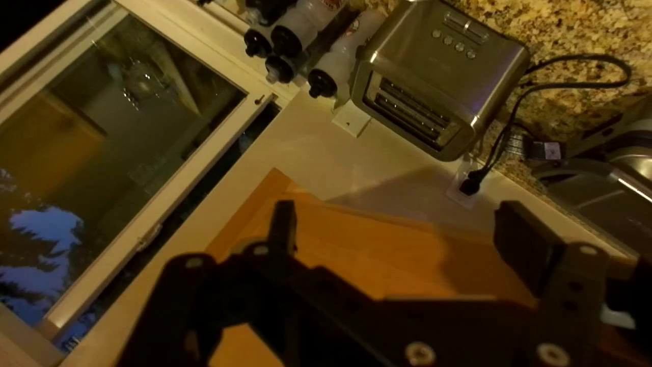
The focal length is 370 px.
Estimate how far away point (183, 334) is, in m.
0.081
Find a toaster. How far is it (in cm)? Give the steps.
Position in the image: (440, 67)
Edges: (375, 33), (497, 112)
Span in pixels = √((497 − 375)² + (112 − 33)²) = 145 px
True span ≈ 25.0 cm
Distance from the camera = focal length × true span / span in pixels = 370 × 25.0 / 145 = 63.8 cm
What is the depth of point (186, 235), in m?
0.748
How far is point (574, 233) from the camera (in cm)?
83.0
